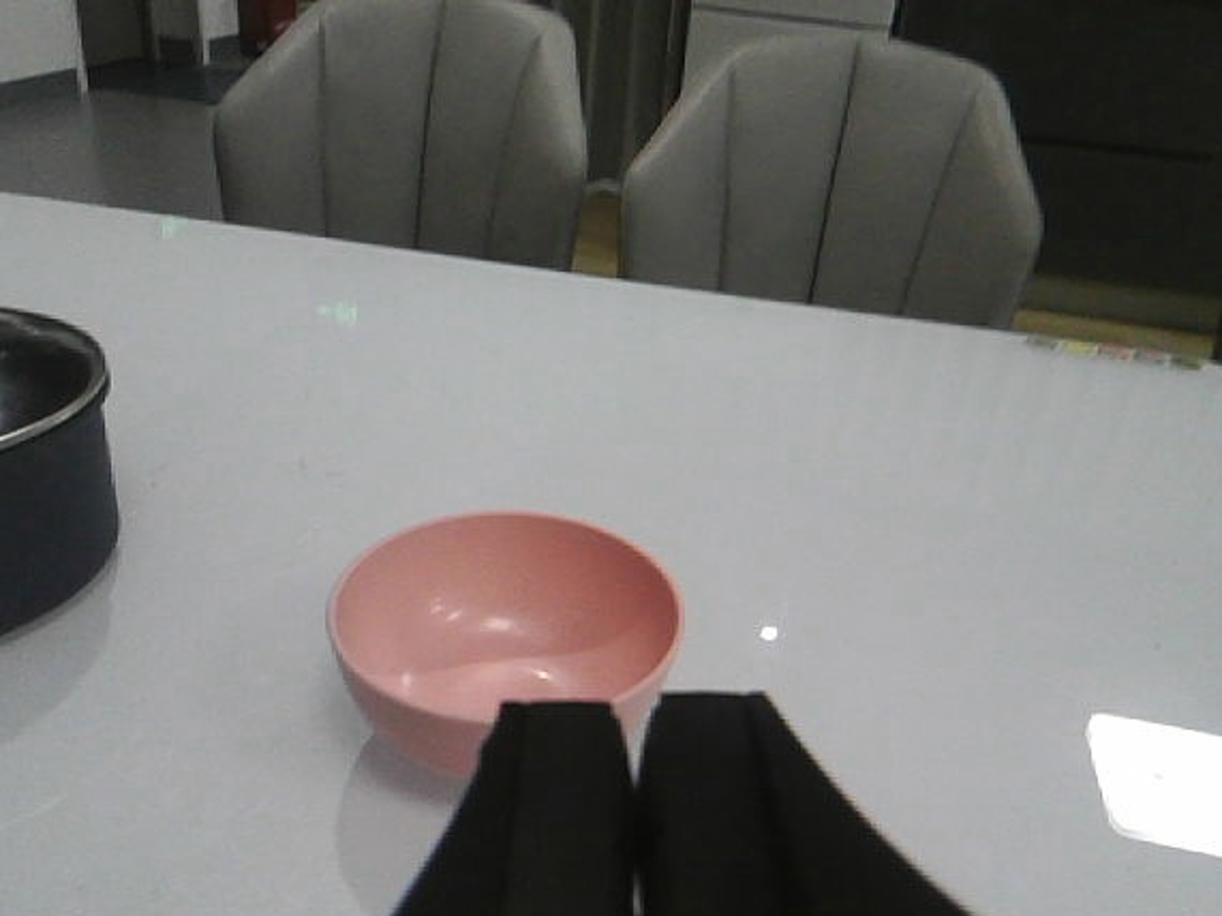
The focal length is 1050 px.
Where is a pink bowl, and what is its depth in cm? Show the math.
Pixel: (471, 611)
Edges: (346, 676), (674, 587)
Apparent span = sqrt((674 - 346)**2 + (676 - 587)**2) = 340 px
Physical span ~ 13.4 cm
Distance = focal length * physical span / apparent span = 1050 * 13.4 / 340 = 41.4 cm
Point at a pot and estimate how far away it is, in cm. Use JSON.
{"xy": [24, 497], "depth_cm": 42.6}
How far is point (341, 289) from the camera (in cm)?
85.6
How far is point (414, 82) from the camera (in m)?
1.374
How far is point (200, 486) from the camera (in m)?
0.572
